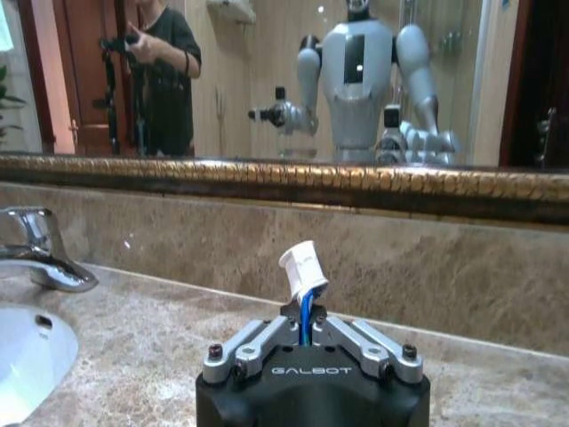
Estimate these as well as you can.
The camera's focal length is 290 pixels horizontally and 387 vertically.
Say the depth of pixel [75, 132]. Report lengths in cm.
The depth of pixel [75, 132] is 221.9 centimeters.
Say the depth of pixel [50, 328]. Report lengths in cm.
The depth of pixel [50, 328] is 48.1 centimeters.
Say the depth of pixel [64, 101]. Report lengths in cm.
The depth of pixel [64, 101] is 219.5 centimeters.
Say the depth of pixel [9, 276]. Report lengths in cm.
The depth of pixel [9, 276] is 59.1 centimeters.
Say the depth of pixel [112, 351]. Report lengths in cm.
The depth of pixel [112, 351] is 39.4 centimeters.
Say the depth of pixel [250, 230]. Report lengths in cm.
The depth of pixel [250, 230] is 48.1 centimeters.
